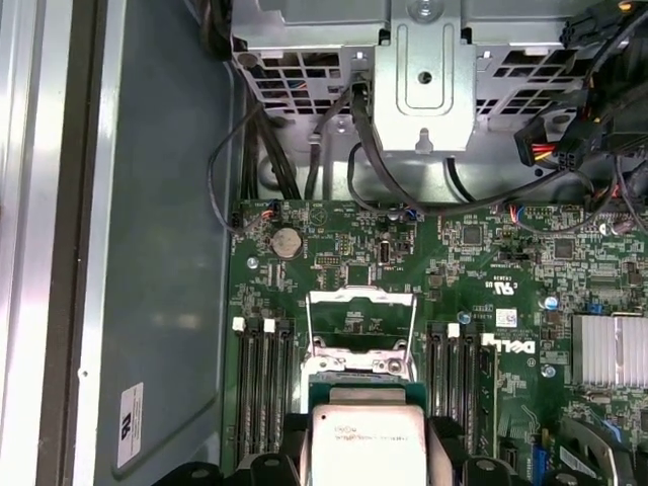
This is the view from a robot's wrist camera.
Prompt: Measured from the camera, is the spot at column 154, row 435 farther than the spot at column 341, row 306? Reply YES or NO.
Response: NO

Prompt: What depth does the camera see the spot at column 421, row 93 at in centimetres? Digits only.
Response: 19.0

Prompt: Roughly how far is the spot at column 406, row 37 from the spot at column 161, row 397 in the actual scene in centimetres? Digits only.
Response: 20.9

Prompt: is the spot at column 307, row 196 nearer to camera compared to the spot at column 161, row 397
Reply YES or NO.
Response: NO

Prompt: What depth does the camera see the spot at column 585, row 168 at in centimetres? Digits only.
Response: 26.1

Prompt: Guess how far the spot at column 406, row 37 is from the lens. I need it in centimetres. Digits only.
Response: 19.2

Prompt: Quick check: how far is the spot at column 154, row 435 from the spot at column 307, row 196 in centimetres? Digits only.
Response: 17.4

